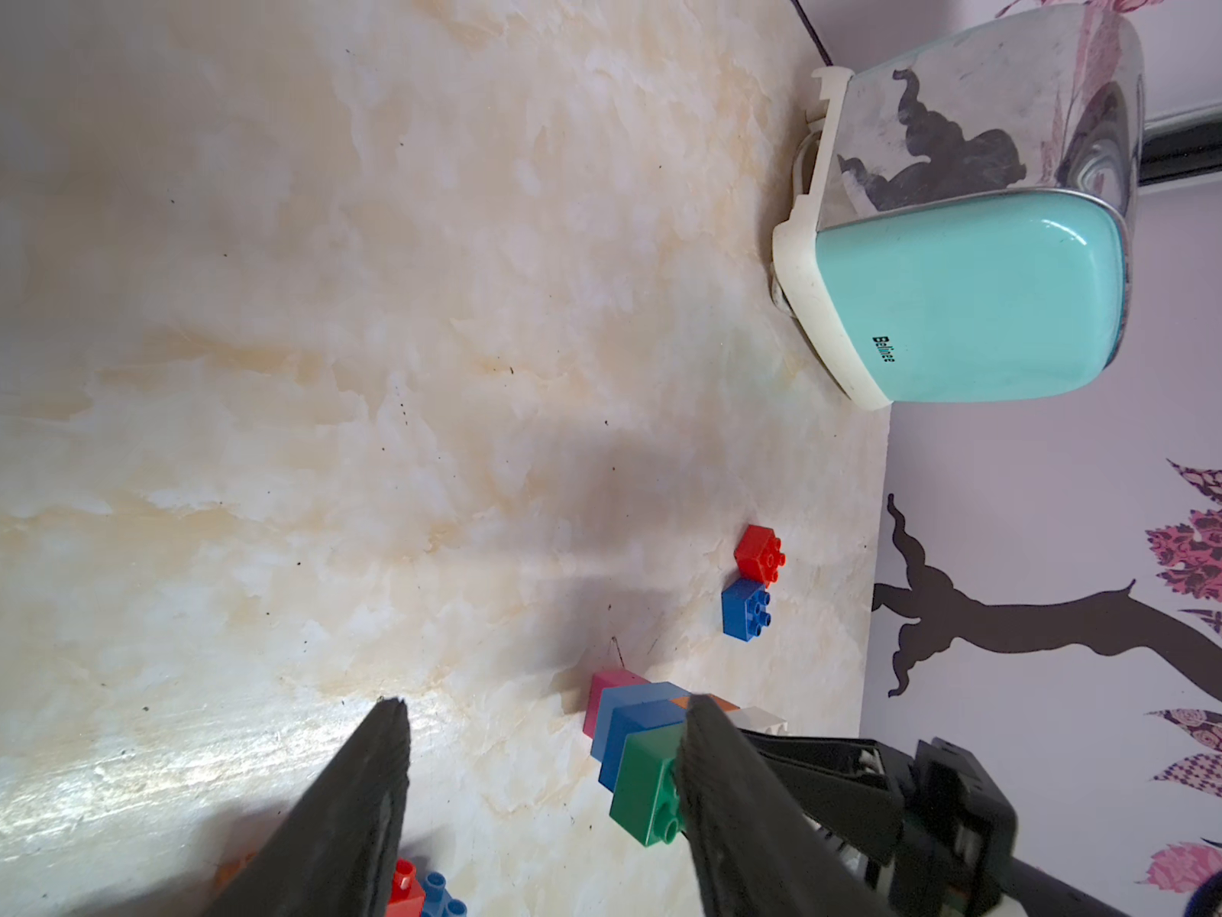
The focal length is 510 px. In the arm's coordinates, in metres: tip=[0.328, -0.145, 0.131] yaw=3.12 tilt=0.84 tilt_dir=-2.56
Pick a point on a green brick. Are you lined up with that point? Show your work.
Green brick: at (643, 807)
Where the gripper would land, going straight down: (314, 587)
Gap right in the image ~ 0.100 m
Gap up in the image ~ -0.088 m
Image right, in the arm's axes = (cos(yaw), sin(yaw)) = (cos(3.12), sin(3.12)) = (-1.000, 0.022)
Image up, in the arm's axes = (-sin(yaw), cos(yaw)) = (-0.022, -1.000)
Move = gap right * image right + gap up * image up = 0.100 * (-1.000, 0.022) + (-0.088) * (-0.022, -1.000) = (-0.098, 0.090) m
Target = tip + move = (0.328, -0.145) + (-0.098, 0.090) = (0.230, -0.055) m
Length of the move = sqrt((-0.098)**2 + 0.090**2) = 0.133 m
Lined up (within 0.02 m)? 0.133 >= 0.02, so no
